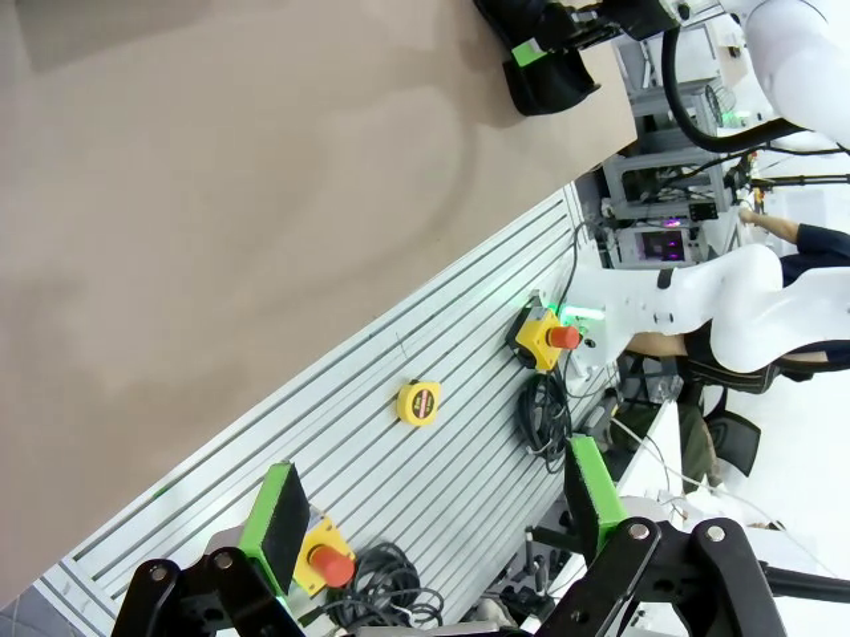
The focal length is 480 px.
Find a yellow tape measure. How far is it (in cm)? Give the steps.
Location: (419, 402)
Endpoints: (417, 381), (417, 425)
Span in pixels = 425 - 381 = 44 px
Real span ≈ 5.9 cm
Depth = focal length * real span / span in pixels = 480 * 5.9 / 44 = 64.4 cm
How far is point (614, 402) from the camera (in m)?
1.030
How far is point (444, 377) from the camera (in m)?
0.691
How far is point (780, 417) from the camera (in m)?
2.330
